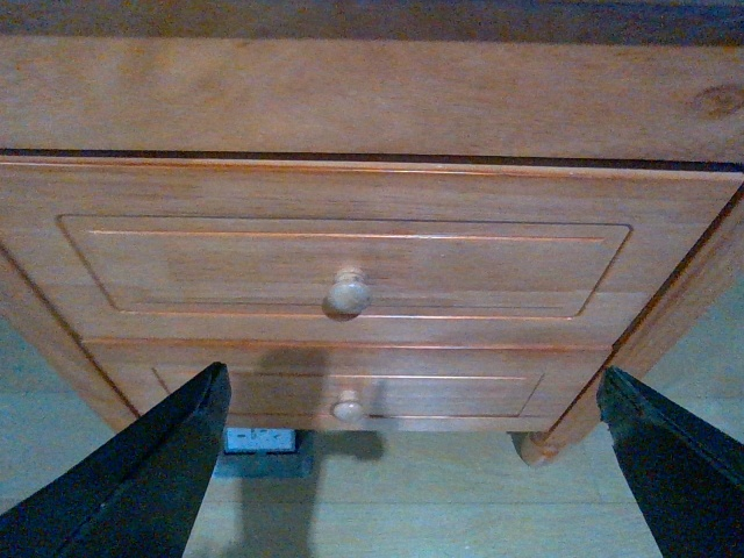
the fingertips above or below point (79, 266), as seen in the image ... below
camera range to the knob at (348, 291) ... 0.242 m
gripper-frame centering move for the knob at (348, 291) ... left by 0.021 m, down by 0.054 m
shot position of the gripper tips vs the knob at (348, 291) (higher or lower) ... lower
